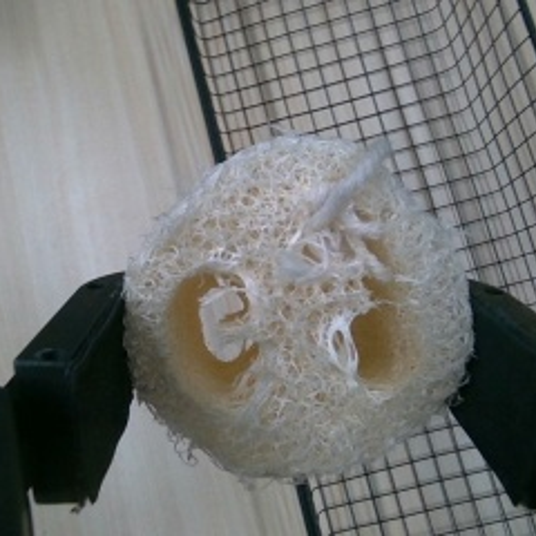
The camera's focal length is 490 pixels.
Query: Along the viewing direction, how far away is the pale loofah sponge located at 300,320? In cm, please. Tell me briefly.
Result: About 7.2 cm from the camera.
Query: width check, the pale loofah sponge located at 300,320 vs 3 cm: is it wider
Result: Yes
